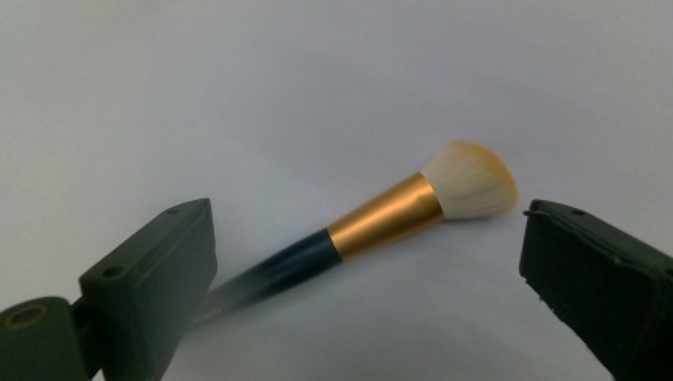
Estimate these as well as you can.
Prompt: Is the spot at column 356, row 238 or the spot at column 126, row 218 the nearer one?
Response: the spot at column 356, row 238

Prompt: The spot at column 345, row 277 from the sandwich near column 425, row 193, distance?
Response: not in view

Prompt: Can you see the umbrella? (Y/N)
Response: N

Prompt: Under 2.4in from the camera, the spot at column 502, row 240? (Y/N)
Response: N

